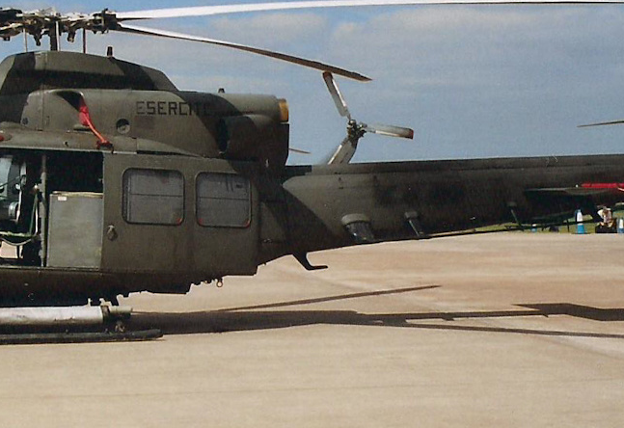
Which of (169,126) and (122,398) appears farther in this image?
(169,126)

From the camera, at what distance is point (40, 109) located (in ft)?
38.6

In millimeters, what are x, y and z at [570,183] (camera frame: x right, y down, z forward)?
(3371, -412, 14459)

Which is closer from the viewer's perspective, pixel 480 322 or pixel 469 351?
pixel 469 351

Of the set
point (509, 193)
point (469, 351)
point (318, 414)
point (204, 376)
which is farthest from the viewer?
point (509, 193)

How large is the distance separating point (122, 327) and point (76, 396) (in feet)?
11.0

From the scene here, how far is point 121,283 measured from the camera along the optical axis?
39.6 feet

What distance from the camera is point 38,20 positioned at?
11.3m

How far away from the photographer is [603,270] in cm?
2464

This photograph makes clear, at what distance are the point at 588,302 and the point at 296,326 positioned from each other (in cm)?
595

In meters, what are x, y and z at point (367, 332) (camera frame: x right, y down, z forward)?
(0.65, 1.40, 12.97)

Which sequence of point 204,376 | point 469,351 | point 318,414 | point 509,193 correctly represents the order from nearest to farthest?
point 318,414, point 204,376, point 469,351, point 509,193

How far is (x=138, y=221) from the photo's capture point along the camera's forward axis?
1193cm

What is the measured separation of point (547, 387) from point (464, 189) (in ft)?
16.9

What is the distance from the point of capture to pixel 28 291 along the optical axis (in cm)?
1173

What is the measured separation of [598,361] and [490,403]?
2735mm

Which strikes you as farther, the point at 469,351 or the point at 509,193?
the point at 509,193

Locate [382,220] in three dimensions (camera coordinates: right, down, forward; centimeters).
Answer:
(88, 7, 1372)

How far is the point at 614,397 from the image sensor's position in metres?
8.78

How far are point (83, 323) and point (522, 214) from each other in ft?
19.8

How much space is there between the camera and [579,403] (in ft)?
28.0

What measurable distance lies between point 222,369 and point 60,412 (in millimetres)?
2316

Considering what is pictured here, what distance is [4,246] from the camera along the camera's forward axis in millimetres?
15237
